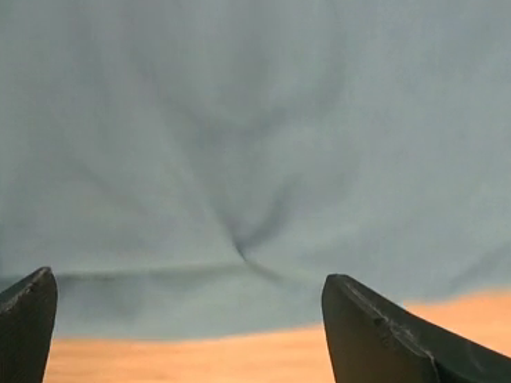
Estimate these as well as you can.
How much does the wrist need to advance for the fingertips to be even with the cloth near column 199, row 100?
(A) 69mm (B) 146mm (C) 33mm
B
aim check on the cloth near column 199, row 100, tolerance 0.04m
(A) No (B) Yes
A
